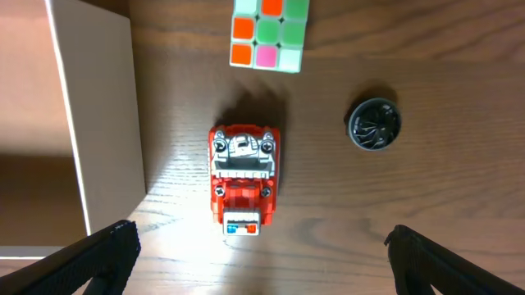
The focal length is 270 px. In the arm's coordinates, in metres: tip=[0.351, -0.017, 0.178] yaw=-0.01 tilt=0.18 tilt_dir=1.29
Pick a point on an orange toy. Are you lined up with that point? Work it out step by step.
Orange toy: pixel (244, 144)
Spot straight below the gripper: (253, 147)
Offset right in the image: about -0.007 m
Offset up in the image: about 0.002 m
Image right, in the arm's axes = (cos(yaw), sin(yaw)) = (cos(-0.01), sin(-0.01)) = (1.000, -0.010)
Image up, in the arm's axes = (-sin(yaw), cos(yaw)) = (0.010, 1.000)
Move = offset right * image right + offset up * image up = -0.007 * (1.000, -0.010) + 0.002 * (0.010, 1.000) = (-0.007, 0.002) m
Target = tip + move = (0.351, -0.017) + (-0.007, 0.002) = (0.344, -0.015) m
Distance to move = sqrt((-0.007)^2 + 0.002^2) = 0.007 m
Lined up (within 0.02 m)? 0.007 < 0.02, so yes
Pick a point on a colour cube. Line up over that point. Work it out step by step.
Colour cube: pixel (268, 20)
Spot straight below the gripper: (253, 147)
Offset right in the image: about 0.012 m
Offset up in the image: about 0.098 m
Image right, in the arm's axes = (cos(yaw), sin(yaw)) = (cos(-0.01), sin(-0.01)) = (1.000, -0.010)
Image up, in the arm's axes = (-sin(yaw), cos(yaw)) = (0.010, 1.000)
Move = offset right * image right + offset up * image up = 0.012 * (1.000, -0.010) + 0.098 * (0.010, 1.000) = (0.013, 0.098) m
Target = tip + move = (0.351, -0.017) + (0.013, 0.098) = (0.364, 0.081) m
Distance to move = sqrt(0.013^2 + 0.098^2) = 0.099 m
Lined up before moving (within 0.02 m)? 0.099 >= 0.02, so no
